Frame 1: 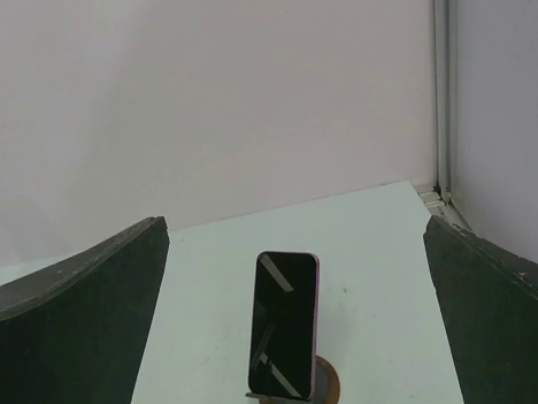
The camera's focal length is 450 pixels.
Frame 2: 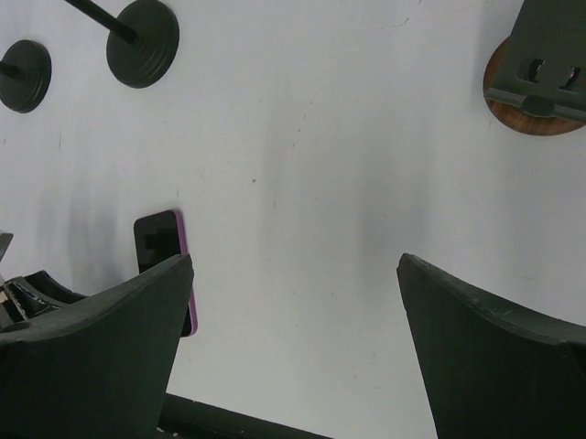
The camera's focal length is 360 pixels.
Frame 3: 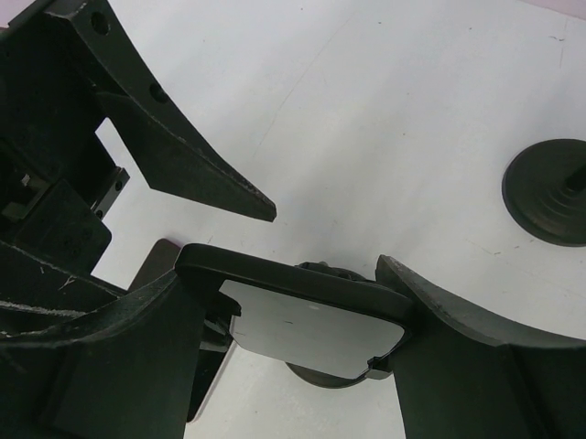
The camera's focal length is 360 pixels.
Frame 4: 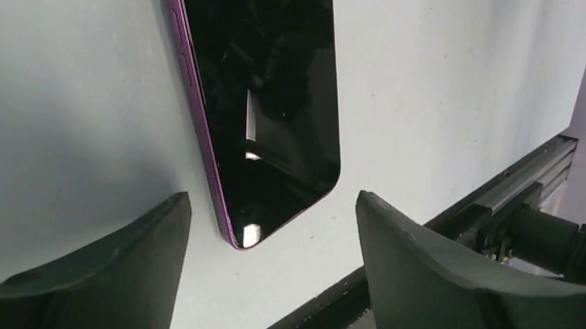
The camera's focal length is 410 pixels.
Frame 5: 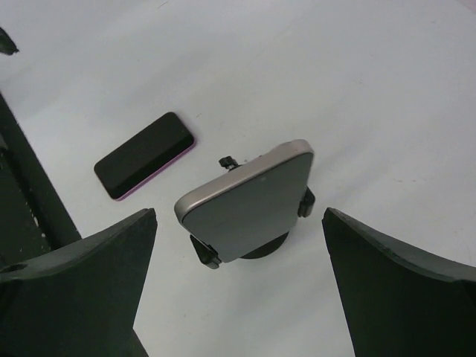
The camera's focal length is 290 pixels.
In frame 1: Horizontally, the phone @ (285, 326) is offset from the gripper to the left.
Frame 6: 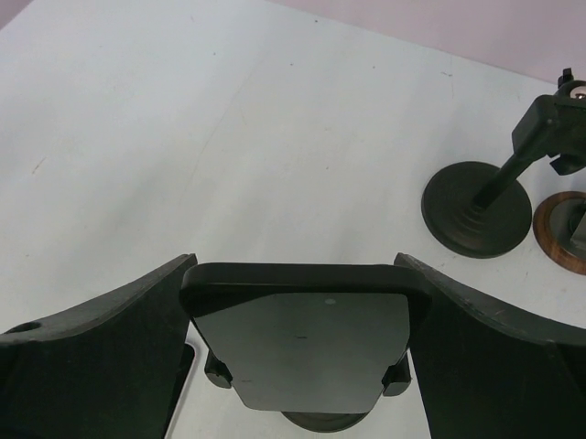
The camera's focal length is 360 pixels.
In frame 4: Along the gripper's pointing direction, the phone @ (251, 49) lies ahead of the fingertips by 4.0 cm.
